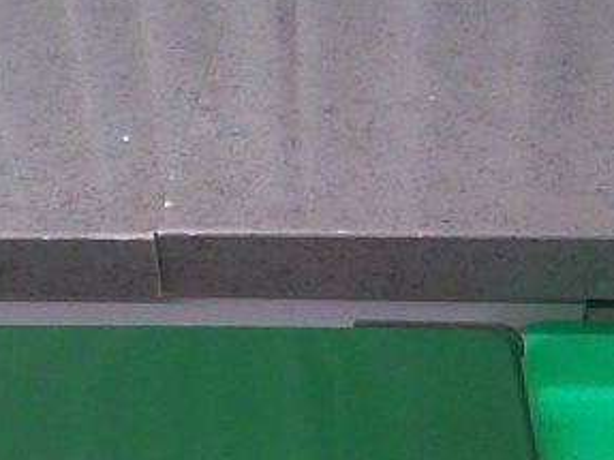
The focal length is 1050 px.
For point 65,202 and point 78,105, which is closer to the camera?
point 65,202

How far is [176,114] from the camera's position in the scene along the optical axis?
65.9 cm

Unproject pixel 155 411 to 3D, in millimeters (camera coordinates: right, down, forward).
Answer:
(-67, 80, 456)

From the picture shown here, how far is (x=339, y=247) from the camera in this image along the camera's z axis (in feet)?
1.758

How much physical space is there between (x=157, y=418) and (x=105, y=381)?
0.036 m

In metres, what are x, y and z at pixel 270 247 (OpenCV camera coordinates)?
(-0.019, 0.009, 0.538)

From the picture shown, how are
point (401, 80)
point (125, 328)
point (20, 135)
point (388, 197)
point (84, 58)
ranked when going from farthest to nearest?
1. point (84, 58)
2. point (401, 80)
3. point (20, 135)
4. point (388, 197)
5. point (125, 328)

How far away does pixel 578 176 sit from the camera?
579 millimetres

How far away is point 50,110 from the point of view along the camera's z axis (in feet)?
2.195

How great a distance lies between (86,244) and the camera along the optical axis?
21.19 inches

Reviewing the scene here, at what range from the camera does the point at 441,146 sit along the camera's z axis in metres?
0.613

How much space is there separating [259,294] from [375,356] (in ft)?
0.299

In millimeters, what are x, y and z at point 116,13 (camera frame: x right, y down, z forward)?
(-146, -165, 819)

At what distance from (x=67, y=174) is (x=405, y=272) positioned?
200 millimetres

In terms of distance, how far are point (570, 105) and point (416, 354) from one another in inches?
9.59

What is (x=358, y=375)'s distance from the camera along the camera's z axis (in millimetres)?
473

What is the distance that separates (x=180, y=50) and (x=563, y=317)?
34.0 cm

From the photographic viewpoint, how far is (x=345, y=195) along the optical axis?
56.6 cm

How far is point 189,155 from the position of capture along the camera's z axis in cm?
61.2

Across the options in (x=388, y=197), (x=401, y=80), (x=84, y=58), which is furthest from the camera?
(x=84, y=58)

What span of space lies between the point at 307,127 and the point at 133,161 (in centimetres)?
10.7

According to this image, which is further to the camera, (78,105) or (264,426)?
(78,105)

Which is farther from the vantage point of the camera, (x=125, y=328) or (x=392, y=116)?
(x=392, y=116)
